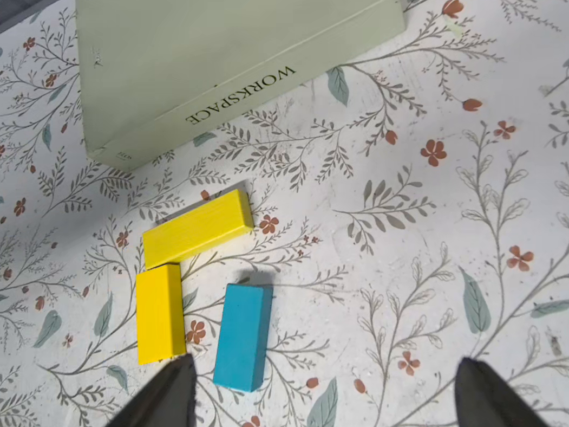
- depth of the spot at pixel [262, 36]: 10.4 in
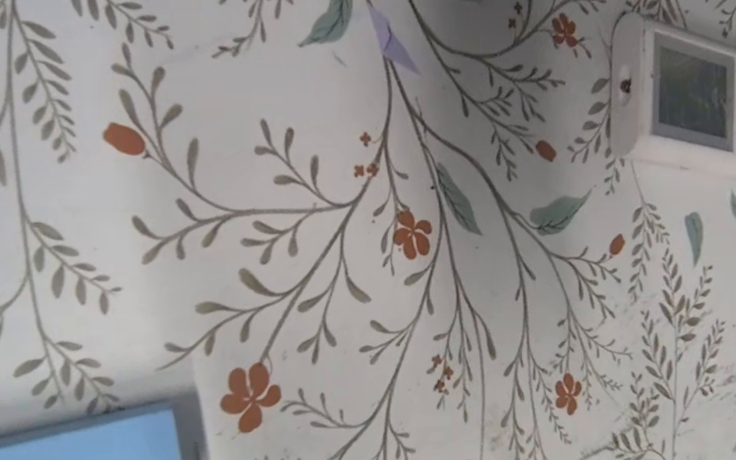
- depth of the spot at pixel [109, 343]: 6.9 in
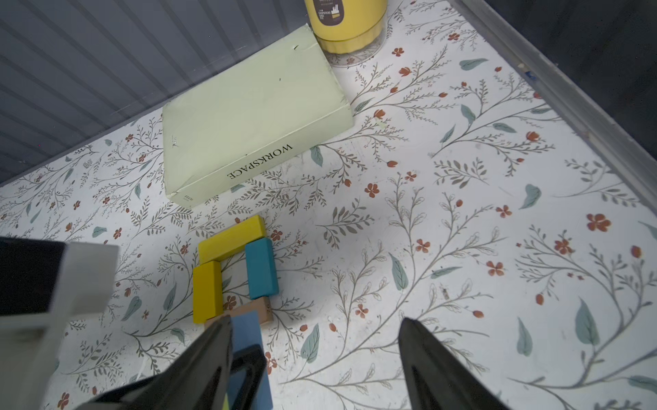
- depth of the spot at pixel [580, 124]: 9.4 in
